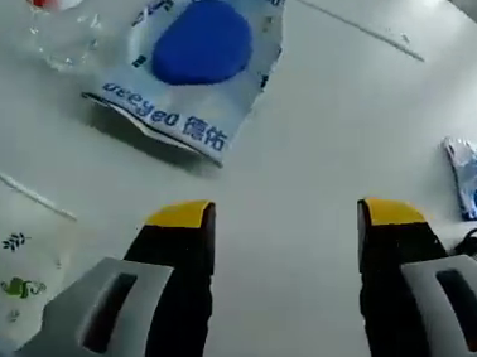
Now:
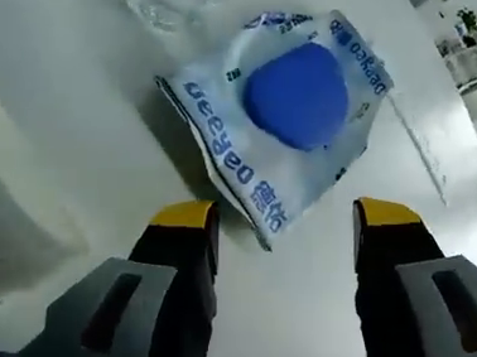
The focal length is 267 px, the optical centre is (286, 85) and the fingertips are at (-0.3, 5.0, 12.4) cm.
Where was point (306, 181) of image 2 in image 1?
[232, 101]
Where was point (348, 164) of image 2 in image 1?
[270, 70]
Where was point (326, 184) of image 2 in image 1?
[253, 95]
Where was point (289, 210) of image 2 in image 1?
[226, 129]
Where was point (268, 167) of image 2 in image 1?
[192, 106]
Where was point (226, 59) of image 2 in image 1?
[128, 54]
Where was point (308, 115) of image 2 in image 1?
[215, 54]
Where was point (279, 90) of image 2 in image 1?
[180, 50]
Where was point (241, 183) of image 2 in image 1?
[170, 125]
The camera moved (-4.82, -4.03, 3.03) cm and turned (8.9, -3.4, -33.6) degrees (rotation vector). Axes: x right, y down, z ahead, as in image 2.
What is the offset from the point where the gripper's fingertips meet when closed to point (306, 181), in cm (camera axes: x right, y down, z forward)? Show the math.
Match in image 1: (232, 101)
Lens distortion: small
With the camera's turn undone = (232, 101) rotated by (-8.9, 3.4, 33.6) degrees = (235, 112)
Parallax in x = 235 - 306 = -71 px
Pixels from centre = 235 - 286 = -51 px
Depth = (focal length · move right - pixels from centre · move ahead) / parallax = (267 · (-4.82) - (-51) · 3.03) / (-71) = (-1286.94 - (-154.53)) / (-71) = -1132.41 / (-71) = 15.9 cm
Right of the camera ≈ 1.2 cm
Down from the camera ≈ 6.0 cm
Offset = (right, down, depth) - fingertips = (1.2, 6.0, 15.9) - (-0.3, 5.0, 12.4) = (1.5, 1.0, 3.5) cm
Is that point where the fingertips would close? no
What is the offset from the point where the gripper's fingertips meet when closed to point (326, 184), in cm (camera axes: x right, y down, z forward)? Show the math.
Match in image 1: (253, 95)
Lens distortion: small
With the camera's turn undone = (253, 95) rotated by (-8.9, 3.4, 33.6) degrees = (256, 119)
Parallax in x = 256 - 326 = -70 px
Pixels from centre = 256 - 286 = -30 px
Depth = (focal length · move right - pixels from centre · move ahead) / parallax = (267 · (-4.82) - (-30) · 3.03) / (-70) = (-1286.94 - (-90.9)) / (-70) = -1196.04 / (-70) = 17.1 cm
Right of the camera ≈ 2.7 cm
Down from the camera ≈ 6.8 cm
Offset = (right, down, depth) - fingertips = (2.7, 6.8, 17.1) - (-0.3, 5.0, 12.4) = (3.0, 1.8, 4.7) cm
Is that point where the fingertips would close? no
